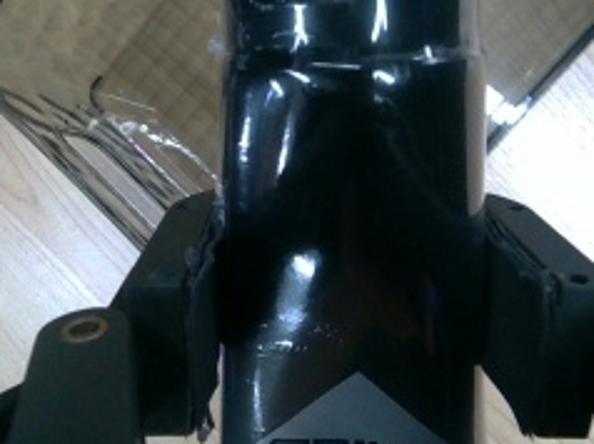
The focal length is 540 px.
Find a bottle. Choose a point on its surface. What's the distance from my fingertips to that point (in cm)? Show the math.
Where the fingertips would meet: pixel (341, 233), depth ≈ 11.2 cm
Bottle: pixel (348, 310), depth ≈ 7.7 cm
Ahead = object depth − fingertip depth = 7.7 − 11.2 = -3.5 cm
Right of the fingertips ≈ -0.2 cm
Down from the fingertips ≈ 0.9 cm
Total distance = √(ahead² + right² + down²) = √((-3.5)² + (-0.2)² + 0.9²) = 3.6 cm
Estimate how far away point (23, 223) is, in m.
0.269
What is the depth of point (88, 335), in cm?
6.8
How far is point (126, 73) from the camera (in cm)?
25.5
